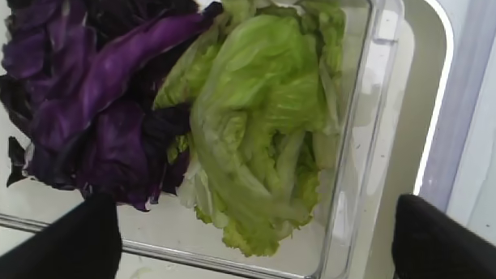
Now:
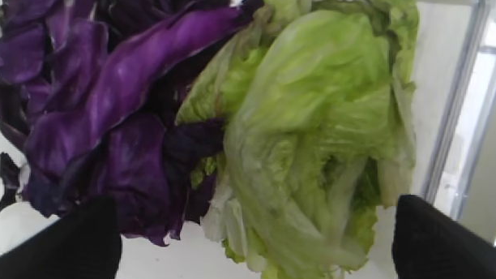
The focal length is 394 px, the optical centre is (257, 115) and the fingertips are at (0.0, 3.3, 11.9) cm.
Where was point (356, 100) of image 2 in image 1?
[289, 84]
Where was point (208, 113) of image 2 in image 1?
[179, 100]
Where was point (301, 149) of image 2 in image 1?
[251, 124]
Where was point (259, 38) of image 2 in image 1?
[217, 37]
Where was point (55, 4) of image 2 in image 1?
[54, 13]
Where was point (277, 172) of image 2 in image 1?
[231, 143]
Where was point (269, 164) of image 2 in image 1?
[225, 136]
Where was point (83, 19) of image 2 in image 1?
[76, 25]
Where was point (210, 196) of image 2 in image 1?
[184, 170]
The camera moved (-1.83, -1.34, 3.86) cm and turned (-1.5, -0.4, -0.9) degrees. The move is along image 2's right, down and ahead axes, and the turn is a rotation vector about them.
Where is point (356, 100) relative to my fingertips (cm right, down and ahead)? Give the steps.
Same point in image 1: (289, 84)
Lens distortion: small
With the camera's turn undone = (289, 84) rotated by (1.5, 0.4, 0.9) degrees = (292, 74)
Disparity in x = 292 - 356 = -64 px
Pixels from centre = 292 - 257 = 35 px
Depth = (focal length · move right - pixels from centre · move ahead) / disparity = (394 · (-1.83) - 35 · 3.86) / (-64) = (-721.02 - 135.1) / (-64) = -856.12 / (-64) = 13.4 cm
Right of the camera = (x - centre x) · depth / focal length = (356 - 257) · 13.4 / 394 = 3.4 cm
Down from the camera = (y - centre y) · depth / focal length = (100 - 115) · 13.4 / 394 = -0.5 cm
Offset = (right, down, depth) - fingertips = (3.4, -0.5, 13.4) - (0.0, 3.3, 11.9) = (3.4, -3.8, 1.5) cm
Between the fingers? no
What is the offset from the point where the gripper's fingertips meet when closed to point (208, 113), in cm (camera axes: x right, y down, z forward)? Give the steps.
Same point in image 1: (179, 100)
Lens distortion: small
With the camera's turn undone = (179, 100) rotated by (1.5, 0.4, 0.9) degrees = (182, 88)
Disparity in x = 182 - 208 = -26 px
Pixels from centre = 182 - 257 = -75 px
Depth = (focal length · move right - pixels from centre · move ahead) / disparity = (394 · (-1.83) - (-75) · 3.86) / (-26) = (-721.02 - (-289.5)) / (-26) = -431.52 / (-26) = 16.6 cm
Right of the camera = (x - centre x) · depth / focal length = (208 - 257) · 16.6 / 394 = -2.1 cm
Down from the camera = (y - centre y) · depth / focal length = (113 - 115) · 16.6 / 394 = -0.1 cm
Offset = (right, down, depth) - fingertips = (-2.1, -0.1, 16.6) - (0.0, 3.3, 11.9) = (-2.1, -3.4, 4.7) cm
Between the fingers? no
